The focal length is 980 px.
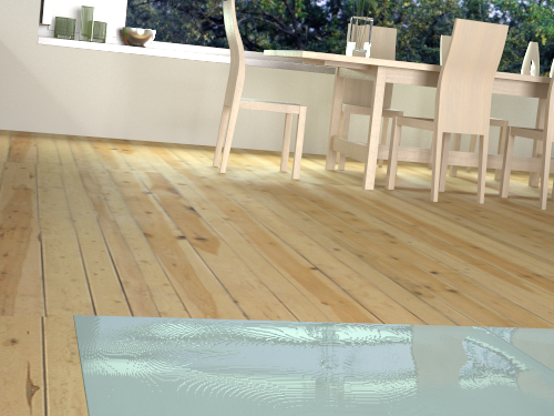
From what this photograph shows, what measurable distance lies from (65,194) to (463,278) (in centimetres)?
189

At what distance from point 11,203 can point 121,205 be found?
1.51 feet

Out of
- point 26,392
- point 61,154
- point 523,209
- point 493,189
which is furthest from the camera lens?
point 493,189

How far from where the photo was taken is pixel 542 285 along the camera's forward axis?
3.39 metres

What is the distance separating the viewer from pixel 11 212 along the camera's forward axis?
12.5ft

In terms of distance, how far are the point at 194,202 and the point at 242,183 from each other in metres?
0.90

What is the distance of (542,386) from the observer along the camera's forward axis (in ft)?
7.33

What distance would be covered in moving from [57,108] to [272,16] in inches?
74.9

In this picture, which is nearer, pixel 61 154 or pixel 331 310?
pixel 331 310

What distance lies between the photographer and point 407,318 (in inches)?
108

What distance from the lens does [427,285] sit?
3.21m

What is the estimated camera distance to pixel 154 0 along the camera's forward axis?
7.65m

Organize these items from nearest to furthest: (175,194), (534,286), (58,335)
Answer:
(58,335), (534,286), (175,194)

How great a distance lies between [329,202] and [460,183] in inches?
73.6

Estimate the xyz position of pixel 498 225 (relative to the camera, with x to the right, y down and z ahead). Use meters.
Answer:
(1.07, 0.09, 4.75)

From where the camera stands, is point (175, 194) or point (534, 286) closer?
point (534, 286)

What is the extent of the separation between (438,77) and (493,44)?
0.40m

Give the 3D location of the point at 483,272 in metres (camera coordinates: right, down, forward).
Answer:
(0.74, 0.23, 3.53)

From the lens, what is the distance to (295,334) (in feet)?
8.10

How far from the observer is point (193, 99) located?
7.42 m

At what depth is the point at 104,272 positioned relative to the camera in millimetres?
2946

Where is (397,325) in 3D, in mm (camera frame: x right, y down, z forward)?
(324, 315, 2653)

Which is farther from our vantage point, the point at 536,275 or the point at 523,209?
the point at 523,209
